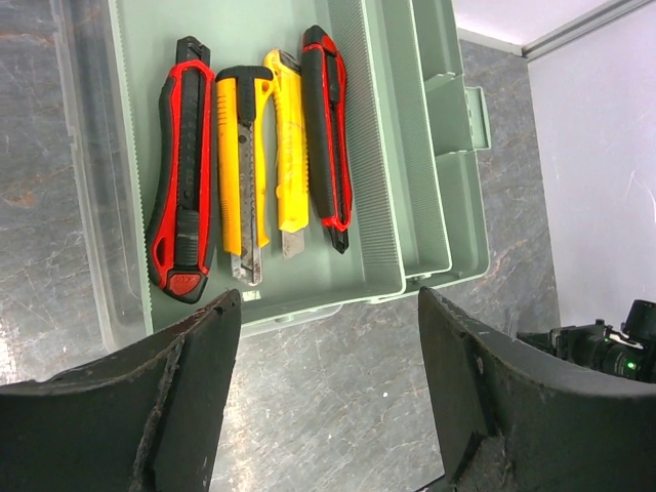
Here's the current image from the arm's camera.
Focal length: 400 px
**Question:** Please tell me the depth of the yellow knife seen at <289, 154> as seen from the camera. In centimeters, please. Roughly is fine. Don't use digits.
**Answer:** Twenty-seven centimetres.

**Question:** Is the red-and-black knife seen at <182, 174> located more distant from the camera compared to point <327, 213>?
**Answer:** No.

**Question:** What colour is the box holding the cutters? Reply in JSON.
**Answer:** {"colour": "green"}

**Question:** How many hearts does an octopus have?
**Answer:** An octopus has three hearts.

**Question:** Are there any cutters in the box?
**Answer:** Yes, there are.

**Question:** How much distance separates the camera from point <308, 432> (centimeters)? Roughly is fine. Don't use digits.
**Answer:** Forty-nine centimetres.

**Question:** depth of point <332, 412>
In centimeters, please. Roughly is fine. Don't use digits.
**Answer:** Fifty-one centimetres.

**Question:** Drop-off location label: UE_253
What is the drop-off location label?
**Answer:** The drop-off location label is UE_253.

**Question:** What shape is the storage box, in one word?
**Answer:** Rectangular

